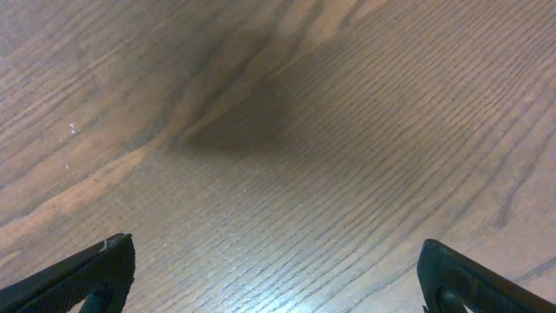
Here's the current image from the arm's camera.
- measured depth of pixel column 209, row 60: 217 millimeters
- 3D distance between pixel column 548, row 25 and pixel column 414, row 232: 185 millimeters
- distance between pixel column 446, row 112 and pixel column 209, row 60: 178 millimeters
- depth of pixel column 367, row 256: 203 millimeters
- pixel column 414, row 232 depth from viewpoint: 204 millimeters
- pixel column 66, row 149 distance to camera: 210 millimeters
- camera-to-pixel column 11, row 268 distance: 202 millimeters
